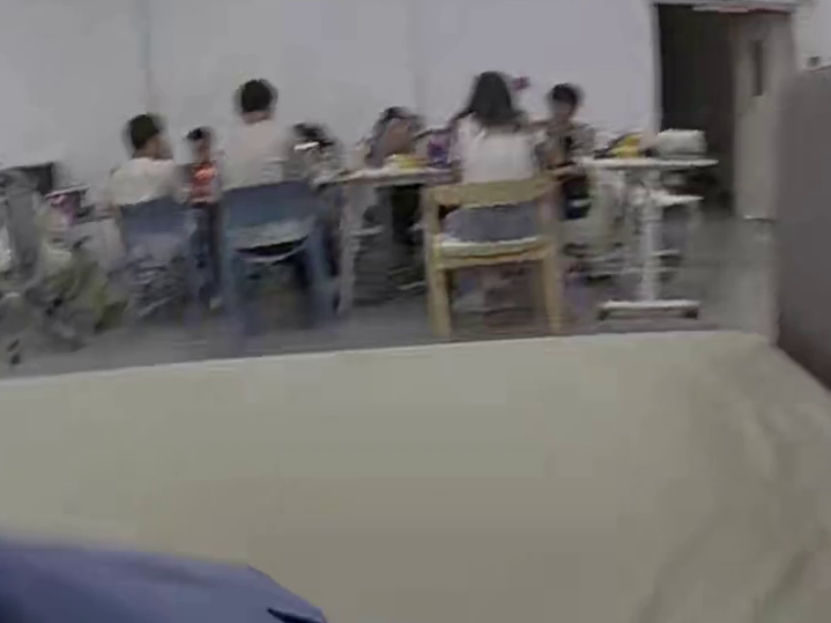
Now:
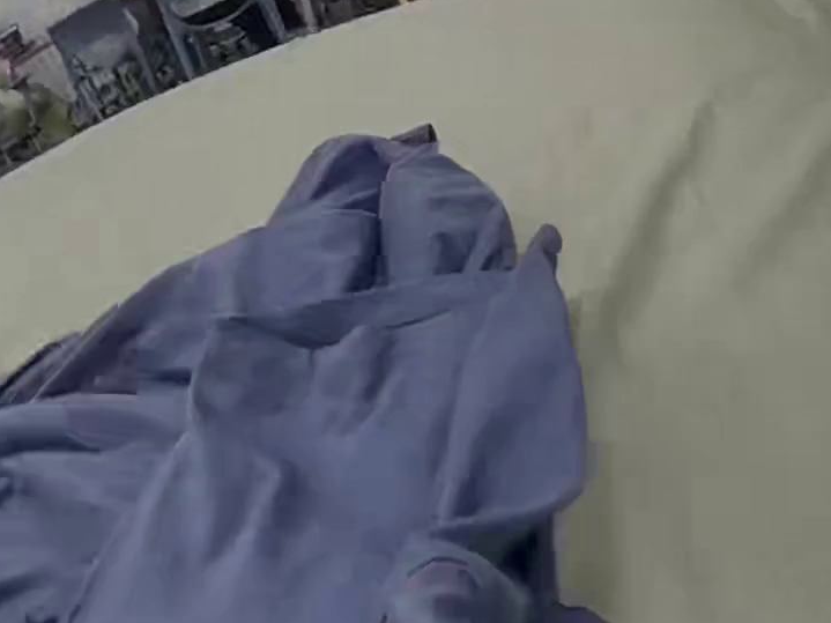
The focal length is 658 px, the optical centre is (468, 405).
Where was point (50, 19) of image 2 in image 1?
[116, 197]
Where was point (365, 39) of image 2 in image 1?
[395, 376]
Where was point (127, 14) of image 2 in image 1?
[188, 218]
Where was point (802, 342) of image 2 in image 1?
out of view
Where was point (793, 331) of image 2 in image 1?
out of view
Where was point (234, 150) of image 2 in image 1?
[294, 485]
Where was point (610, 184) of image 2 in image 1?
out of view
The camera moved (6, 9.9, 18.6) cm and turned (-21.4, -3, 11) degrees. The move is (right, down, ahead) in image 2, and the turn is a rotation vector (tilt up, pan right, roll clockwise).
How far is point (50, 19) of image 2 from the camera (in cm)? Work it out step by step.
In image 1: (116, 197)
Lens distortion: too large to triangulate
Depth by eye: about 248.8 cm
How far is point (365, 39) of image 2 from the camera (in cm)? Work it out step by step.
In image 1: (395, 376)
Lens distortion: too large to triangulate
Depth by eye: about 85.4 cm
